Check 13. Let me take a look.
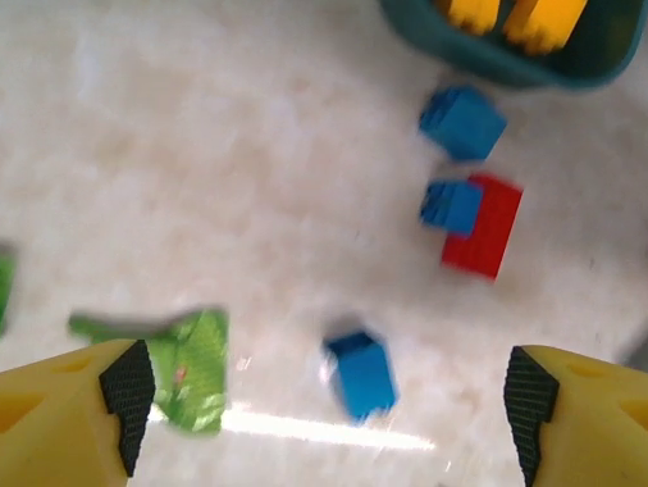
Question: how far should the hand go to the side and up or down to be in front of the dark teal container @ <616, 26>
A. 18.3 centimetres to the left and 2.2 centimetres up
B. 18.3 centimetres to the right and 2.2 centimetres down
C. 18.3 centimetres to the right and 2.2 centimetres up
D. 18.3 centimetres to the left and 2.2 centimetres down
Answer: C

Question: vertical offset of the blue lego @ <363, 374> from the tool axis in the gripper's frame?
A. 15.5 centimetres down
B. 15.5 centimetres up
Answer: A

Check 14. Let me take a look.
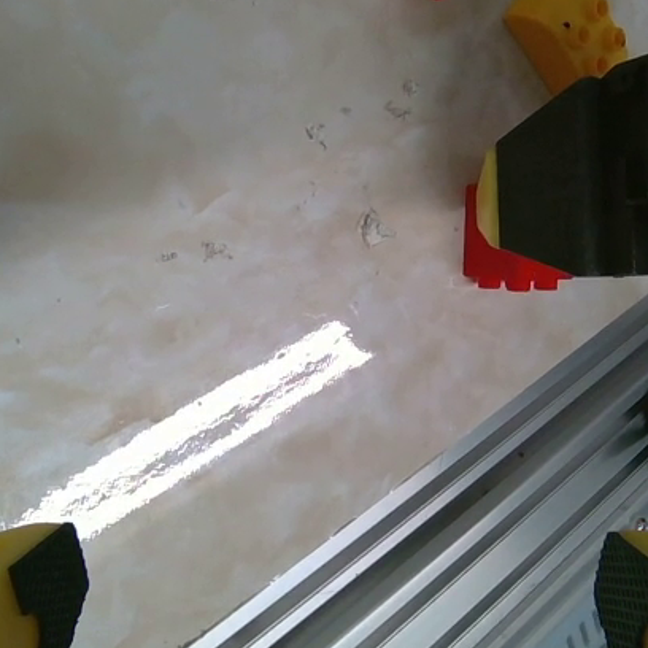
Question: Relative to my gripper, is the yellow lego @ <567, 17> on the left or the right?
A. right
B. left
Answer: A

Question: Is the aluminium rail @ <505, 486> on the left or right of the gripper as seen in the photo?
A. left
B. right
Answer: B

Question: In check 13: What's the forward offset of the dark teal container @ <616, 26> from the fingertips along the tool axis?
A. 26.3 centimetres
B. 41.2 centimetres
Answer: A

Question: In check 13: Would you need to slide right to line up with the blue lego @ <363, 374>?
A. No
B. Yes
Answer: B

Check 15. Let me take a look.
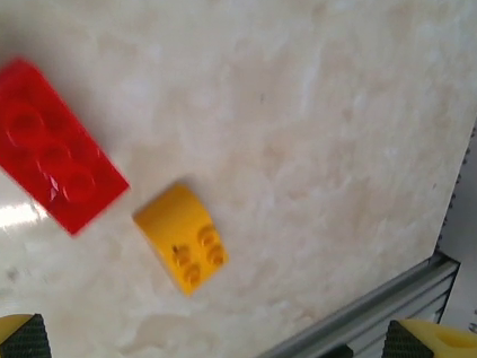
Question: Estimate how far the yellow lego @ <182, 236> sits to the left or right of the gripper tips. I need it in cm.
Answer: 1.7 centimetres to the left

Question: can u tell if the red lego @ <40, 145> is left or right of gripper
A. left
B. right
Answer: A

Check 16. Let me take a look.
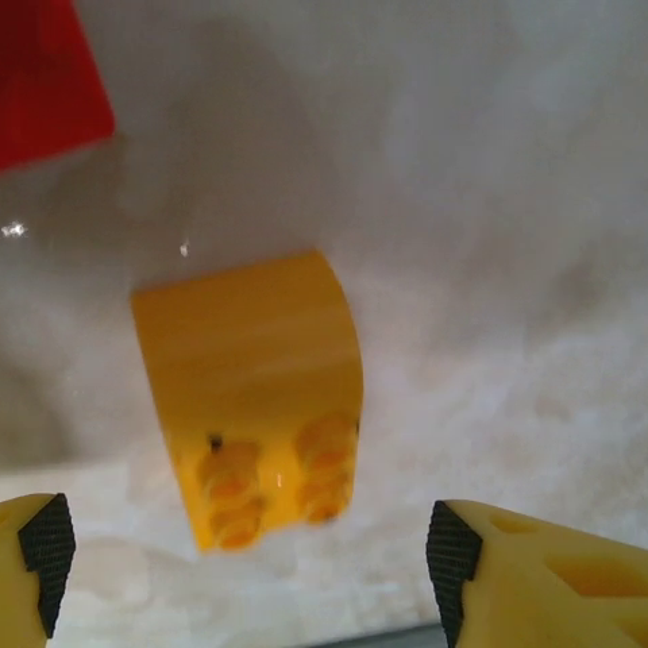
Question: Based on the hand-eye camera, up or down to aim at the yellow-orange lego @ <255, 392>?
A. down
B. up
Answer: B

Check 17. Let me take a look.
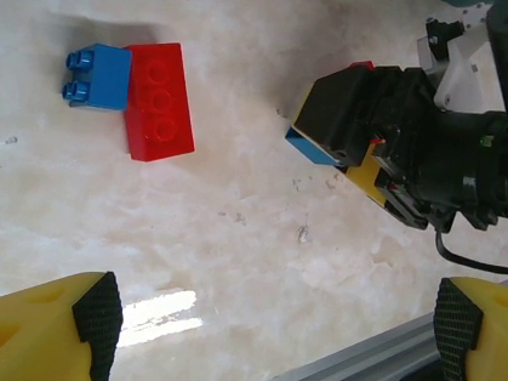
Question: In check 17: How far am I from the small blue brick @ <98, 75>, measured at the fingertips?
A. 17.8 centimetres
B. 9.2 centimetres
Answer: A

